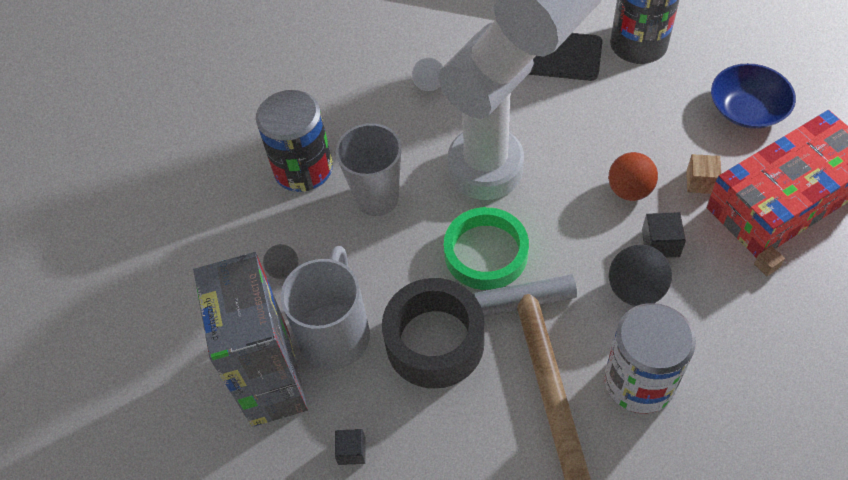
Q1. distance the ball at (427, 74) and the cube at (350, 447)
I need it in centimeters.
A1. 48.7

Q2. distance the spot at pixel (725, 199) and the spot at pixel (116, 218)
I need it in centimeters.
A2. 71.6

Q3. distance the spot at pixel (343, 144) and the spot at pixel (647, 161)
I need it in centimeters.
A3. 34.7

